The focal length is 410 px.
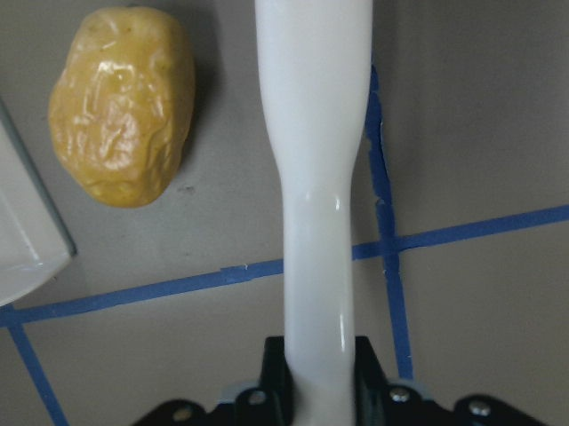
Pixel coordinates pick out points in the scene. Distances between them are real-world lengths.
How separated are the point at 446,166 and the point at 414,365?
0.441 feet

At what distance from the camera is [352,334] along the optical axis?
0.130m

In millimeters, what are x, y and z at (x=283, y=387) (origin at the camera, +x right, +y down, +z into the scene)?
(-2, 54, 124)

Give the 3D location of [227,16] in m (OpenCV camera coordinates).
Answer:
(-0.031, -0.097, 0.204)

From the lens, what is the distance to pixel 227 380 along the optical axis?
274mm

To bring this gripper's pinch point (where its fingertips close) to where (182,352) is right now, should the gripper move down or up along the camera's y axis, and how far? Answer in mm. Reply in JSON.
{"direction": "down", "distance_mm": 33}

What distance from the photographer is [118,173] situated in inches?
7.15

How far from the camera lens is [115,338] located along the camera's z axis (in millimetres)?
262

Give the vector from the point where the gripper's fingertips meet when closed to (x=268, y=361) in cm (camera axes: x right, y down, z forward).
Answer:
(-1.8, -0.9, -2.2)

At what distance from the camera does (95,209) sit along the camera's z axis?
235 millimetres

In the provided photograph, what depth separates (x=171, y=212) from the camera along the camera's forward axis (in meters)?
0.236

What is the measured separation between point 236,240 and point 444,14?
164 mm

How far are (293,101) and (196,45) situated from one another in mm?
109

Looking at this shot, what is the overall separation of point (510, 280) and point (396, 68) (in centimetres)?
14.7

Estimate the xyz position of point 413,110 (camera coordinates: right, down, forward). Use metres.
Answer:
(0.067, -0.054, 0.220)

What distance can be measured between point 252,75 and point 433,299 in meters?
0.172

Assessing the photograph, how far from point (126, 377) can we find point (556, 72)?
31.5cm

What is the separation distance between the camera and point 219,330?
26.1 centimetres

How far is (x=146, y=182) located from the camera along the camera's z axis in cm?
18.8

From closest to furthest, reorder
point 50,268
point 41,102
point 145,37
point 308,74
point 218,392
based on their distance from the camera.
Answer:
point 308,74
point 145,37
point 41,102
point 50,268
point 218,392

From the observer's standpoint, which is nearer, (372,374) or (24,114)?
(372,374)

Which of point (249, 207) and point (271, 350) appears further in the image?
point (249, 207)

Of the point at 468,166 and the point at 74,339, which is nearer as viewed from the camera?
the point at 468,166

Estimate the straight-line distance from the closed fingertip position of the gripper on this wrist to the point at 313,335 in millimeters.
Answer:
40

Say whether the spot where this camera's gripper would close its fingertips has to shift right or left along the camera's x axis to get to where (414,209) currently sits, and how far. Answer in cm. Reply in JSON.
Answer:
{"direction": "right", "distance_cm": 6.2}

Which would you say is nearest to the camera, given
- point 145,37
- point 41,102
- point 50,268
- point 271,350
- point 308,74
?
point 308,74

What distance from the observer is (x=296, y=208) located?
12.8 centimetres
